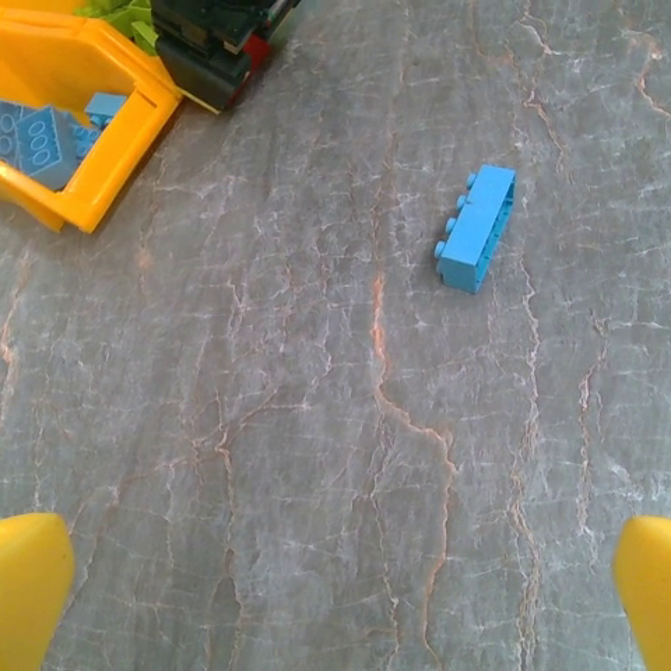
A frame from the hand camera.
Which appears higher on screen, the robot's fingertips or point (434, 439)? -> point (434, 439)
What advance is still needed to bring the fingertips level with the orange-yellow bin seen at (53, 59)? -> around 0.382m
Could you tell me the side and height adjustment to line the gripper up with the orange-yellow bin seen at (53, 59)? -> left 0.216m, then up 0.081m
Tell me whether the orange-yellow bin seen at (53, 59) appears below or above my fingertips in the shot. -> above
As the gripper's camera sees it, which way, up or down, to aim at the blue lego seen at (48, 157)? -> up
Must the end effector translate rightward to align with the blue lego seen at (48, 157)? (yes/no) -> no
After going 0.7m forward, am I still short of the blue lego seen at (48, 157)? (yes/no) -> no
